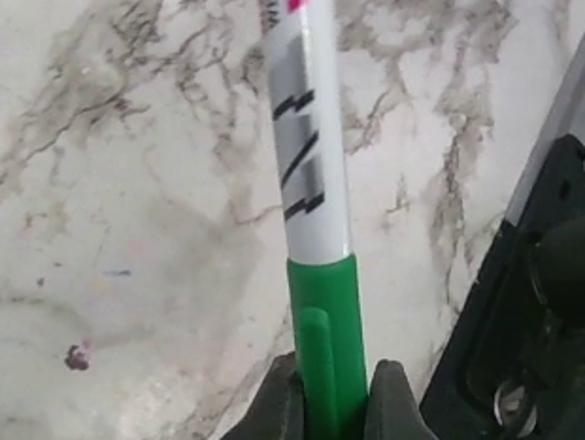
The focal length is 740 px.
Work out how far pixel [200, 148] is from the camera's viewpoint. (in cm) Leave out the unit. 32.4
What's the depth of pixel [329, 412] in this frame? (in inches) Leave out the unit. 4.5
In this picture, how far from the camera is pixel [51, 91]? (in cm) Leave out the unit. 29.8
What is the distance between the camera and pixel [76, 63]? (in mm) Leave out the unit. 307
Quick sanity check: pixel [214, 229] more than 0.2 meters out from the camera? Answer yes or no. yes
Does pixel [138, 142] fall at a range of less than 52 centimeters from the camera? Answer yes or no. yes
